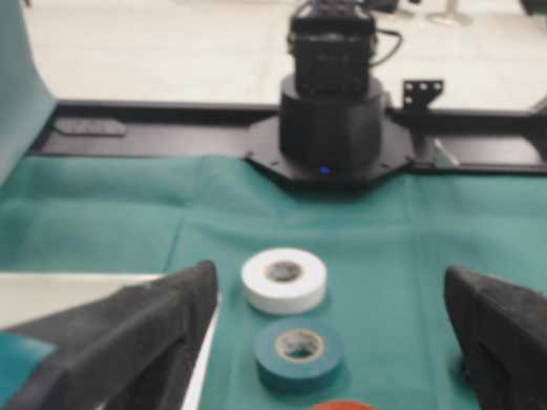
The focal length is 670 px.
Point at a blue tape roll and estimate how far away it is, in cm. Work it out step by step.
Location: (297, 351)
Endpoints: (256, 355), (342, 355)
Size in pixels = 342 - 256 = 86 px
Real size ≈ 6.7 cm
Distance = focal length * real size / size in pixels = 670 * 6.7 / 86 = 52.2 cm
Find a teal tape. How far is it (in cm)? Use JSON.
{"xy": [22, 354], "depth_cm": 9.7}
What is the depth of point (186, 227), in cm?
70.1
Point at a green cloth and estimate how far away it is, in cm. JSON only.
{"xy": [80, 214], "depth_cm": 71.9}
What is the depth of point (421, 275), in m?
0.647
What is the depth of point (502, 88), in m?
3.465
